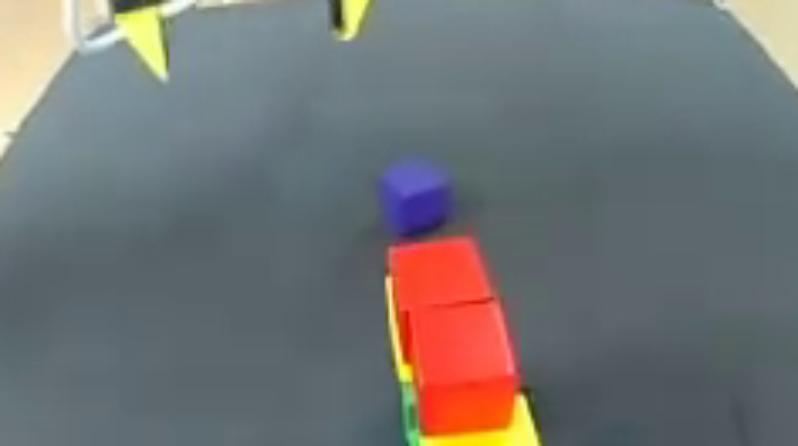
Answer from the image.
If the image is revealed gradually from the bottom up, which of the purple cube at [414, 190] or the red cube at [468, 359] appears first? Answer: the red cube
Would it be accurate to say the red cube at [468, 359] is farther from the camera than the purple cube at [414, 190]? Answer: no
